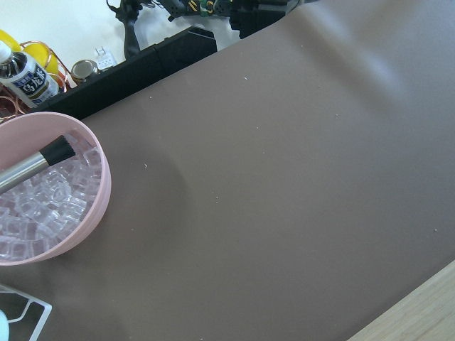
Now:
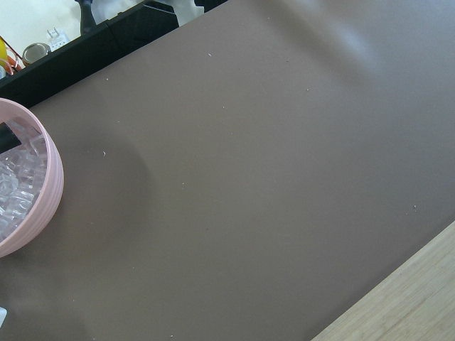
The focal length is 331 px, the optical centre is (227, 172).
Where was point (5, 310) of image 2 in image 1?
[50, 306]
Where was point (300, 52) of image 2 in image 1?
[330, 79]
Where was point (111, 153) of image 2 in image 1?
[152, 165]
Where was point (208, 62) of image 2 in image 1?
[244, 85]
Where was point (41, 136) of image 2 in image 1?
[94, 148]
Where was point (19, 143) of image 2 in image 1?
[73, 154]
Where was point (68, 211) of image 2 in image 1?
[111, 217]
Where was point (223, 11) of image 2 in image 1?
[259, 38]
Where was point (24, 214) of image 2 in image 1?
[78, 219]
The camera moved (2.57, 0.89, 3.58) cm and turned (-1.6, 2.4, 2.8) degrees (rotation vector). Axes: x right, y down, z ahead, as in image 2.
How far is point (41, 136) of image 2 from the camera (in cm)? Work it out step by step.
In image 1: (94, 148)
Lens distortion: small
Without the rotation = (94, 148) rotated by (1.6, -2.4, -2.8) degrees = (76, 145)
Shift in x = 76 - 41 = 35 px
Pixels from centre = 76 - 227 = -151 px
Depth = (focal length * move right - pixels from centre * move ahead) / shift = (331 * 2.57 - (-151) * 3.58) / 35 = (850.67 - (-540.58)) / 35 = 1391.25 / 35 = 39.8 cm
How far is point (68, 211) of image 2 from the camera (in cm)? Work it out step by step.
In image 1: (111, 217)
Lens distortion: small
Without the rotation = (111, 217) rotated by (1.6, -2.4, -2.8) degrees = (98, 214)
Shift in x = 98 - 68 = 30 px
Pixels from centre = 98 - 227 = -129 px
Depth = (focal length * move right - pixels from centre * move ahead) / shift = (331 * 2.57 - (-129) * 3.58) / 30 = (850.67 - (-461.82)) / 30 = 1312.49 / 30 = 43.7 cm
